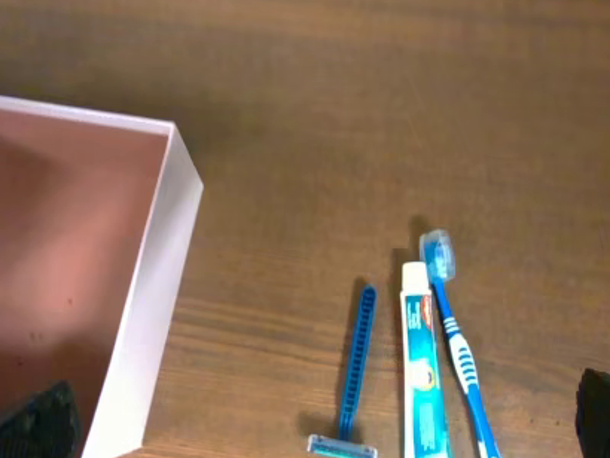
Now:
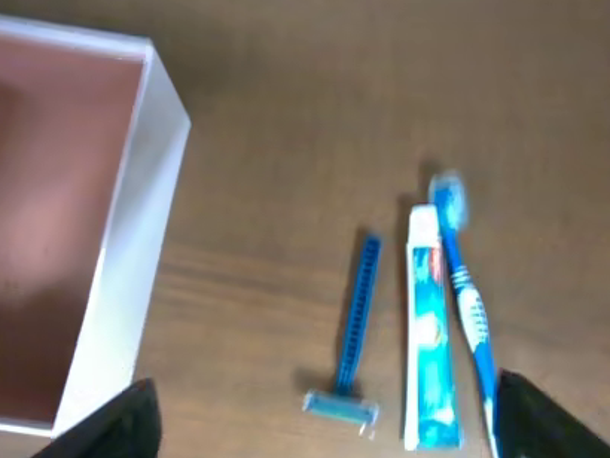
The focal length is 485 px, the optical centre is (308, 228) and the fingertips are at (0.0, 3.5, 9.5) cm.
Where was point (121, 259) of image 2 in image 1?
[142, 309]
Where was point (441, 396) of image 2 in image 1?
[436, 437]
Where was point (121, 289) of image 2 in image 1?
[141, 337]
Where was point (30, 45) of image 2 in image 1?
[65, 123]
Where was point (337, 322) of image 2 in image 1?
[338, 369]
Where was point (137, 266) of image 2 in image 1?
[154, 318]
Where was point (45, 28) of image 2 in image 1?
[79, 111]
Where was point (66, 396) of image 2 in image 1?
[90, 438]
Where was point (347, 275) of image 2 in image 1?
[346, 324]
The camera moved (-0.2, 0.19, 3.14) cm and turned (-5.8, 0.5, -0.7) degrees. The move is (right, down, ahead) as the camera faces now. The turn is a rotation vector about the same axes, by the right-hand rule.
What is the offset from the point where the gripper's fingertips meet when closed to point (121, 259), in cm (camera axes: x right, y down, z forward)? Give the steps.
In image 1: (142, 309)
Lens distortion: small
Corrected for the turn = (142, 309) rotated by (5.8, -0.5, 0.7) degrees = (139, 257)
Shift in x = 139 - 121 = 18 px
Pixels from centre = 139 - 308 = -169 px
Depth = (focal length · move right - pixels from centre · move ahead) / shift = (485 · (-0.2) - (-169) · 3.14) / 18 = (-97 - (-530.66)) / 18 = 433.66 / 18 = 24.1 cm
Right of the camera = (x - centre x) · depth / focal length = (121 - 308) · 24.1 / 485 = -9.3 cm
Down from the camera = (y - centre y) · depth / focal length = (259 - 228) · 24.1 / 485 = 1.5 cm
Offset = (right, down, depth) - fingertips = (-9.3, 1.5, 24.1) - (0.0, 3.5, 9.5) = (-9.3, -2.0, 14.6) cm
If I closed now, would that point be between the fingertips? no
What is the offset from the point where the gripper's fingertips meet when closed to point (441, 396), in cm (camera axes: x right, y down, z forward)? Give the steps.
In image 1: (436, 437)
Lens distortion: small
Corrected for the turn = (436, 437) rotated by (5.8, -0.5, 0.7) degrees = (425, 382)
Shift in x = 425 - 441 = -16 px
Pixels from centre = 425 - 308 = 117 px
Depth = (focal length · move right - pixels from centre · move ahead) / shift = (485 · (-0.2) - 117 · 3.14) / (-16) = (-97 - 367.38) / (-16) = -464.38 / (-16) = 29.0 cm
Right of the camera = (x - centre x) · depth / focal length = (441 - 308) · 29.0 / 485 = 8.0 cm
Down from the camera = (y - centre y) · depth / focal length = (396 - 228) · 29.0 / 485 = 10.0 cm
Offset = (right, down, depth) - fingertips = (8.0, 10.0, 29.0) - (0.0, 3.5, 9.5) = (8.0, 6.5, 19.5) cm
If I closed now, would that point be between the fingertips? no
